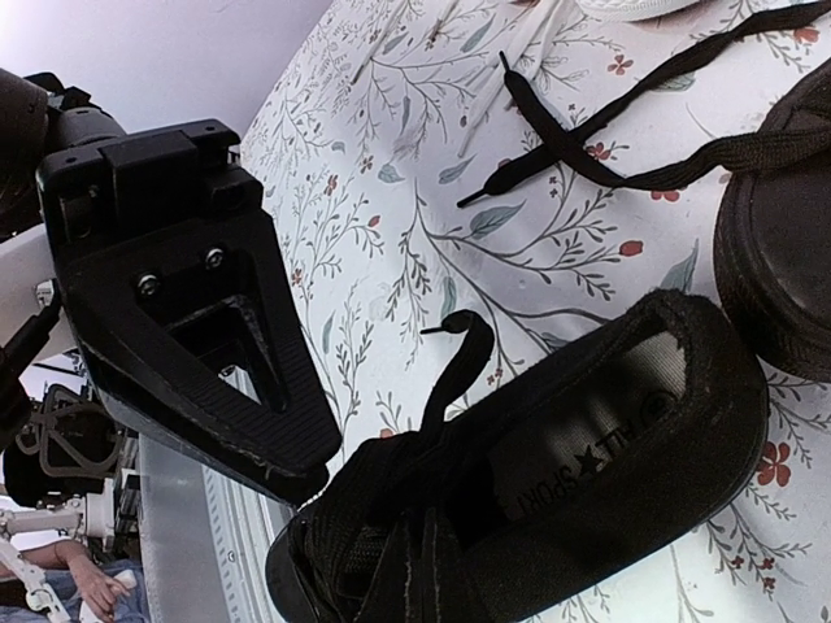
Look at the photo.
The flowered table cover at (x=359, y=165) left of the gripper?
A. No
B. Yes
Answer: B
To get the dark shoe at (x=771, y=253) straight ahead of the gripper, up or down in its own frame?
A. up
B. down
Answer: A
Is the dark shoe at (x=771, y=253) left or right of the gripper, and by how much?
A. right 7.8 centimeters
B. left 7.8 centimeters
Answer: A
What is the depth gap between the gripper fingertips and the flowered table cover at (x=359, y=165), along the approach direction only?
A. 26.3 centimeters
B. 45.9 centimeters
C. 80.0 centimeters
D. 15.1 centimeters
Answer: A
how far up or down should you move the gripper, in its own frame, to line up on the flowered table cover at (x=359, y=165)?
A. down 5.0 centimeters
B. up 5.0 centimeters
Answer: B
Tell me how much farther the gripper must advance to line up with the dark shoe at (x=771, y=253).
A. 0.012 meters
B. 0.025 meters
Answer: A
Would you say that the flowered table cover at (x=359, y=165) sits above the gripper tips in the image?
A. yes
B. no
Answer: A
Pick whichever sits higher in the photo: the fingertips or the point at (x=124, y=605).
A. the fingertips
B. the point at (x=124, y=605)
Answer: A
